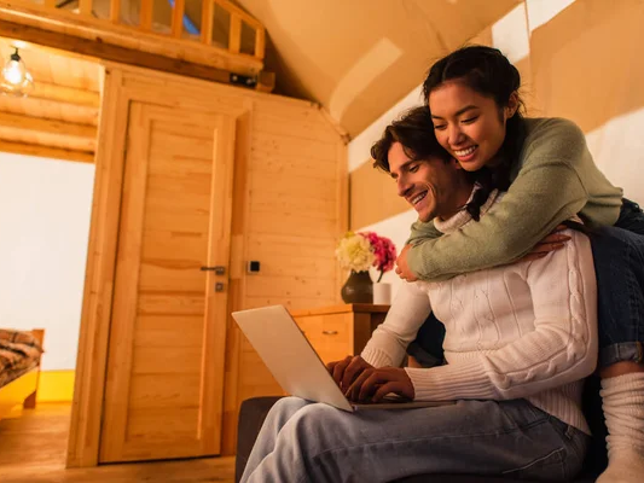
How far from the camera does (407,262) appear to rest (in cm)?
118

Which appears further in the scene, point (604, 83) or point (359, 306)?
point (359, 306)

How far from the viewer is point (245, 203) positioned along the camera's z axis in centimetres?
310

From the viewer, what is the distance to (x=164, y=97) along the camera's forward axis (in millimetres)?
3023

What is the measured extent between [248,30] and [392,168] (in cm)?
261

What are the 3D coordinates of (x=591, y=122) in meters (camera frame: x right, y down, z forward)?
(0.88, -0.39, 1.67)

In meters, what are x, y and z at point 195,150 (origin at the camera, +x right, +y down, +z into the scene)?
(-0.74, -0.53, 3.03)

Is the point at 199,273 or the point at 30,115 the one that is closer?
the point at 199,273

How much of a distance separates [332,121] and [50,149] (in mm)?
2991

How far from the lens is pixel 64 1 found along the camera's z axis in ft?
9.97

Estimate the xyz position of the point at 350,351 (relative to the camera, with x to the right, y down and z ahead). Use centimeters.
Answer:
(11, 42, 195)

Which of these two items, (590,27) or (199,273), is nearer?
(590,27)

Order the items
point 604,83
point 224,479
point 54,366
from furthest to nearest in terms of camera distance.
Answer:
1. point 54,366
2. point 224,479
3. point 604,83

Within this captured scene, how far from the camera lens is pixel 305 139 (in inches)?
131

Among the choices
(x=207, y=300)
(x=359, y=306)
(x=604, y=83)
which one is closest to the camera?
(x=604, y=83)

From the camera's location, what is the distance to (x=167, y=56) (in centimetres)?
313

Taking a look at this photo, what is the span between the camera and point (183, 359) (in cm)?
283

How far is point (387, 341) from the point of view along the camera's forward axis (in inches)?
50.4

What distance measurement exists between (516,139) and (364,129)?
2.14 metres

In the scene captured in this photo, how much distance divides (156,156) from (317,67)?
1.10 meters

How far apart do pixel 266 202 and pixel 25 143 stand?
298 cm

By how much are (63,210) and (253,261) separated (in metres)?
3.28

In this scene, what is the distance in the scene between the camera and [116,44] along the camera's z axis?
2987mm
